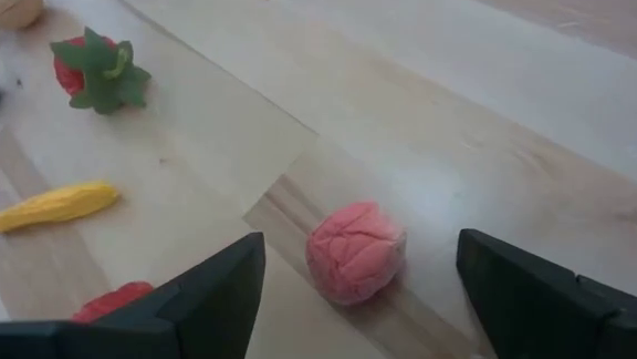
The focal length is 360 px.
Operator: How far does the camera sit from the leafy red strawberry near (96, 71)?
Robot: It's about 16 centimetres away.
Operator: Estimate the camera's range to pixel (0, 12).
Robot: The depth is 21 centimetres.
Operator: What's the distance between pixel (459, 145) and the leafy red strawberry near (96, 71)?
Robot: Close to 15 centimetres.
